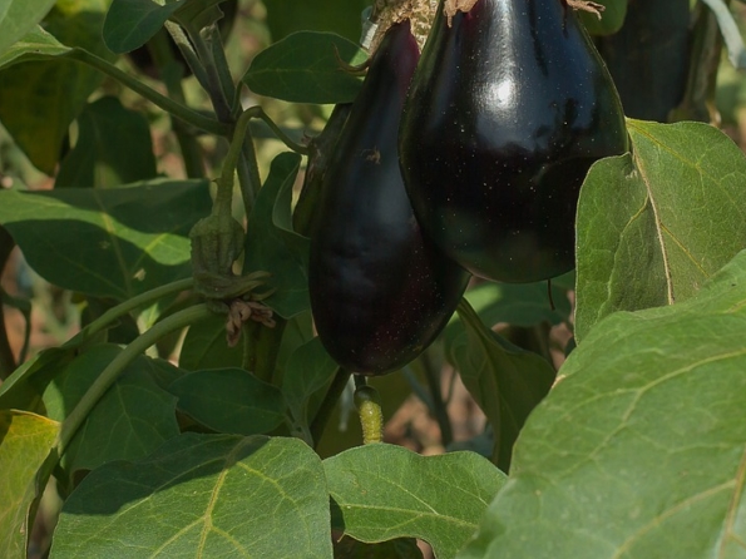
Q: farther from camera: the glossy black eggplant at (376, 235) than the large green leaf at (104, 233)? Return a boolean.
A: False
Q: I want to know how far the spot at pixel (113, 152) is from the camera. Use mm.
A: Around 1297mm.
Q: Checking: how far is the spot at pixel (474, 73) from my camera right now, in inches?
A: Around 31.1in.
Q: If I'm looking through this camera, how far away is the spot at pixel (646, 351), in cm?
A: Around 72.4cm.
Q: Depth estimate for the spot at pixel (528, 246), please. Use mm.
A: Around 800mm.
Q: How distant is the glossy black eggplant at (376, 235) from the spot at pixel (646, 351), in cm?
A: Around 16.5cm.
